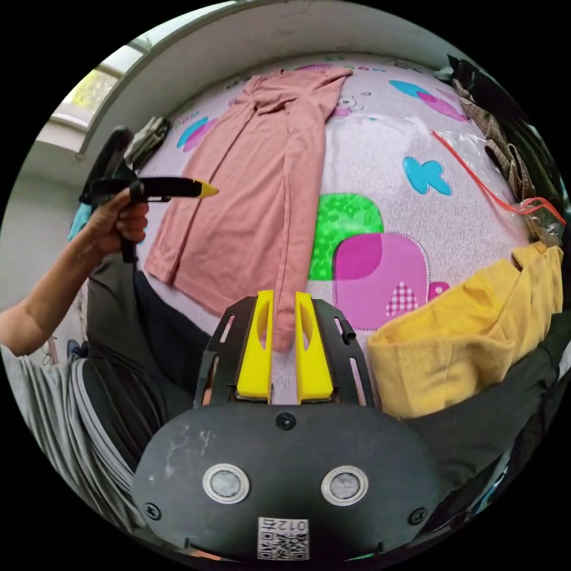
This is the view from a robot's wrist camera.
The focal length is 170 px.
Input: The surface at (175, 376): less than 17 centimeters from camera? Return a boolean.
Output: False
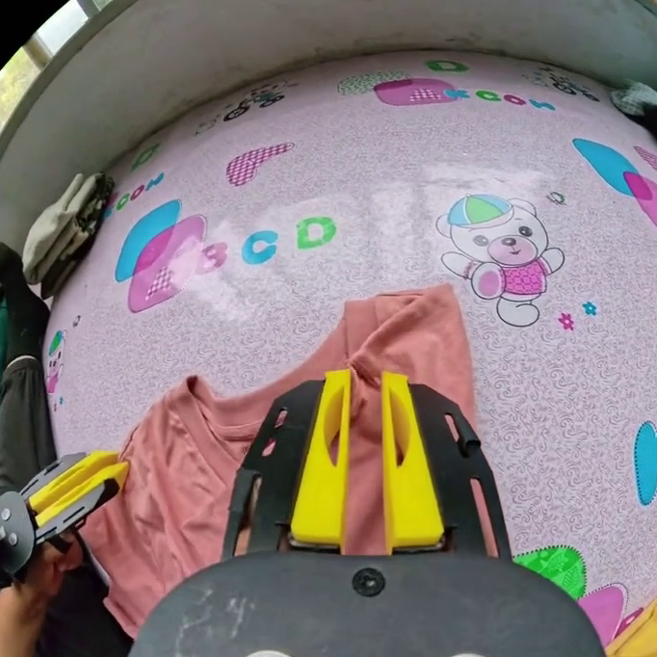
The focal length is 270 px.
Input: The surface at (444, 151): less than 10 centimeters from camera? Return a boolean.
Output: False
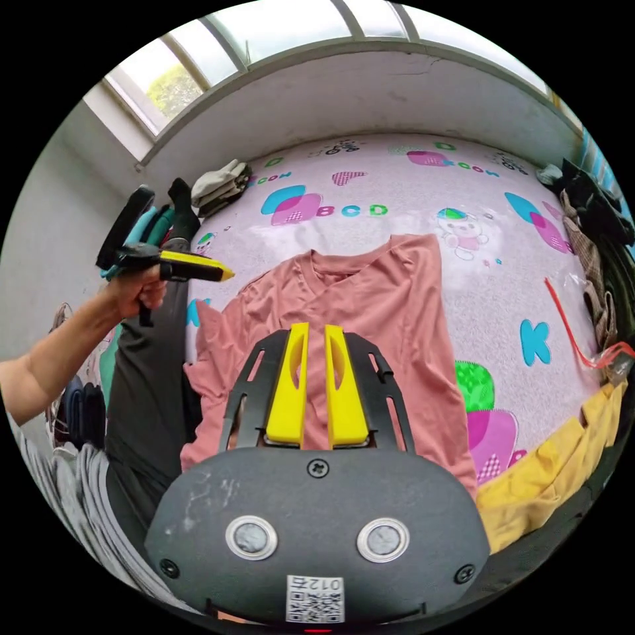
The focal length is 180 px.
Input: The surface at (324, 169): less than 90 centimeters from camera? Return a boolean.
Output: True
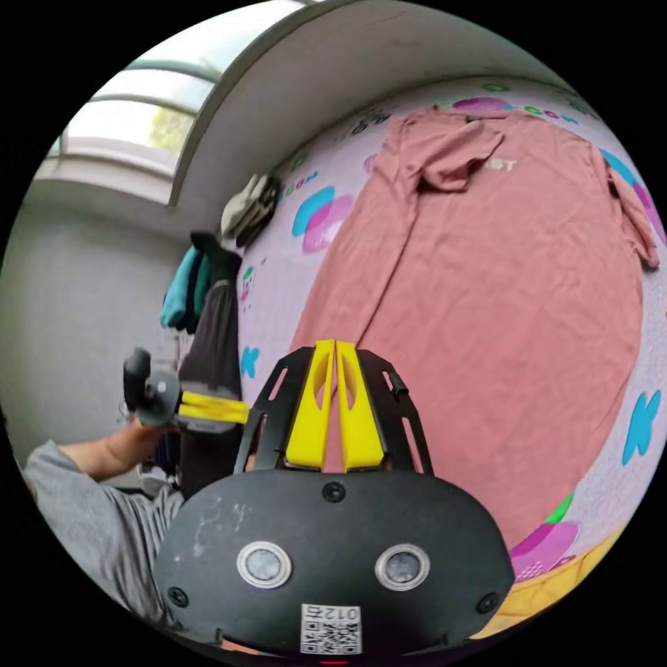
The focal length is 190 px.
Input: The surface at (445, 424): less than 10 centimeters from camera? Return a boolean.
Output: False
